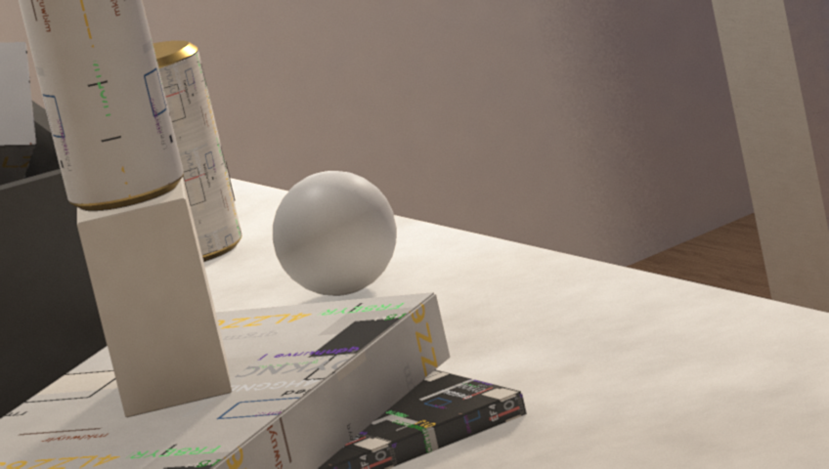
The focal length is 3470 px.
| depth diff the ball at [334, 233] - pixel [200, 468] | 0.37 m. |
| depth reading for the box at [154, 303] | 1.54 m. |
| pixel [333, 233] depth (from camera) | 1.82 m. |
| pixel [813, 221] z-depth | 3.96 m. |
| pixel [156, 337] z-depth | 1.54 m. |
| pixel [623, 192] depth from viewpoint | 5.44 m. |
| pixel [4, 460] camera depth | 1.53 m. |
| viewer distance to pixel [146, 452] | 1.49 m. |
